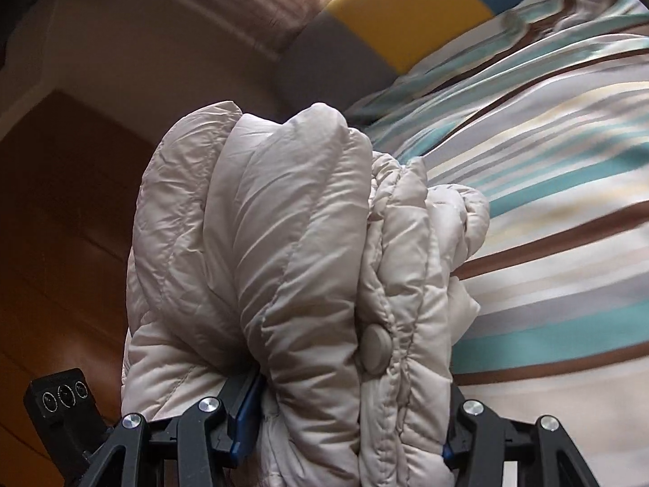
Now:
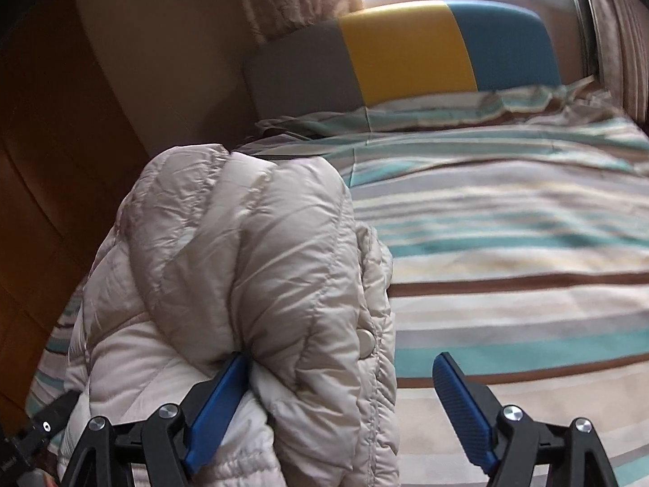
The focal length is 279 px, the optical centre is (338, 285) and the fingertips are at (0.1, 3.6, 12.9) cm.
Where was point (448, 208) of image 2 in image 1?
[491, 163]
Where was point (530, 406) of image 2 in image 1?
[583, 404]
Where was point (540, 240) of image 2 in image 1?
[596, 169]
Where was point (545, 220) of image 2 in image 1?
[595, 141]
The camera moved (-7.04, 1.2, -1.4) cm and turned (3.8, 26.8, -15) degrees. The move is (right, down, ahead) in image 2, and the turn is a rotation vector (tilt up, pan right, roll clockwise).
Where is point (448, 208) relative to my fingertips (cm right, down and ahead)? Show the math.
Same point in image 1: (491, 163)
Lens distortion: too large to triangulate
Estimated depth: about 28.8 cm
Right of the camera: about 12.4 cm
Down from the camera: about -8.7 cm
Offset = (right, down, depth) - fingertips = (12.4, -8.7, 28.8) - (0.1, 3.6, 12.9) = (12.3, -12.3, 15.9) cm
Between the fingers? no
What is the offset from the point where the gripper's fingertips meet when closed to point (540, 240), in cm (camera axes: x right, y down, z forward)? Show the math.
Same point in image 1: (596, 169)
Lens distortion: too large to triangulate
Estimated depth: about 22.1 cm
Right of the camera: about 20.1 cm
Down from the camera: about -4.5 cm
Offset = (right, down, depth) - fingertips = (20.1, -4.5, 22.1) - (0.1, 3.6, 12.9) = (20.0, -8.1, 9.2) cm
Between the fingers? no
